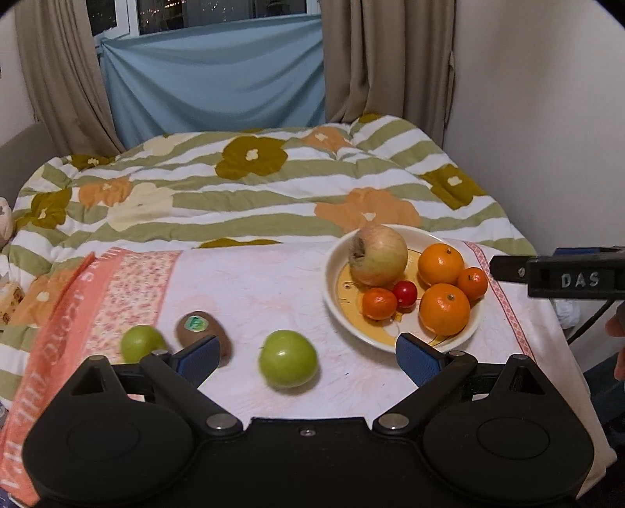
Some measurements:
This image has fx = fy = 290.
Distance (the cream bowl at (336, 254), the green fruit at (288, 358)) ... 6.2 in
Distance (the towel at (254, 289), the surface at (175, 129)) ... 55.1 in
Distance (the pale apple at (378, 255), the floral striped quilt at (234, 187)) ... 26.1 in
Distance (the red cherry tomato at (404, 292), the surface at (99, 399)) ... 12.0 in
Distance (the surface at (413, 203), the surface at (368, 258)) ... 21.5 in
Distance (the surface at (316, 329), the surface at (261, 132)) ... 44.7 in
